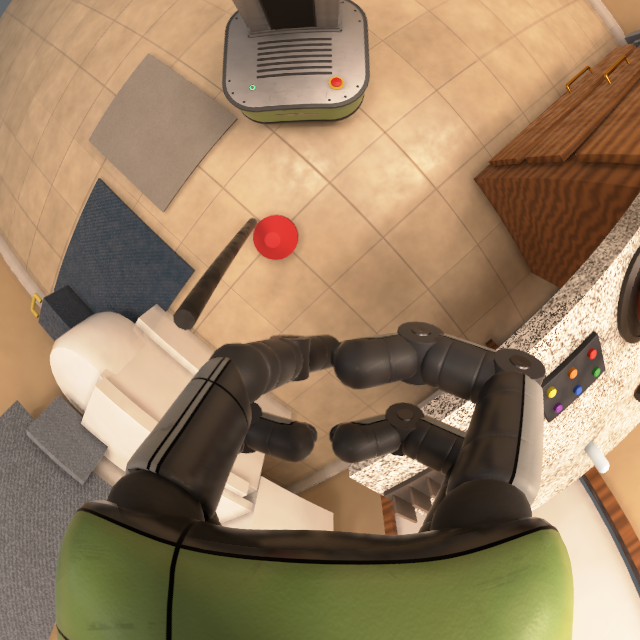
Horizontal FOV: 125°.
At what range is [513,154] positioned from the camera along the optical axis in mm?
752

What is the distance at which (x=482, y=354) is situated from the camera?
0.253 ft

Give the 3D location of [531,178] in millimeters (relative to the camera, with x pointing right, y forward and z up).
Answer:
(611, 625, 409)

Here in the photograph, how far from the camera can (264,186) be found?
41.11 inches

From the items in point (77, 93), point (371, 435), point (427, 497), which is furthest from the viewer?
point (77, 93)

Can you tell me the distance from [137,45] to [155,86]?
1.039ft

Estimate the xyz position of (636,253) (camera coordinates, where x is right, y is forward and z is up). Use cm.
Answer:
(47.9, 24.8, 10.1)

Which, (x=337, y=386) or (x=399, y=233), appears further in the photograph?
(x=337, y=386)

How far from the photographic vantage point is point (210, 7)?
67.7 cm

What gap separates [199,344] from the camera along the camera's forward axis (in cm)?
130.8

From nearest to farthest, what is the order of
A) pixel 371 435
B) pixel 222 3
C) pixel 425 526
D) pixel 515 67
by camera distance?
pixel 425 526, pixel 371 435, pixel 222 3, pixel 515 67

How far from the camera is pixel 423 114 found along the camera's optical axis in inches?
35.27

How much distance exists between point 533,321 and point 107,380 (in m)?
1.163

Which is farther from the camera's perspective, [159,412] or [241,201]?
[241,201]

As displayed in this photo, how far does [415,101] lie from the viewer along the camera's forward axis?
875 millimetres

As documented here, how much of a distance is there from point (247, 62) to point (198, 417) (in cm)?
102.6

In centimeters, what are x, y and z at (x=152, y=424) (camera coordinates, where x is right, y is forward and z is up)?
(-57.8, 85.6, -36.1)

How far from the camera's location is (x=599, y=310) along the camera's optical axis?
0.295m

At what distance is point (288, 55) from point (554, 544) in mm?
1043

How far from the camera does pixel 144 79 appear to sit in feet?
2.650

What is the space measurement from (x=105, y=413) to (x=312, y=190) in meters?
1.129

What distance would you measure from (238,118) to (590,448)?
1501 millimetres

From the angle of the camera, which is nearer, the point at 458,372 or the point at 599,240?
the point at 458,372
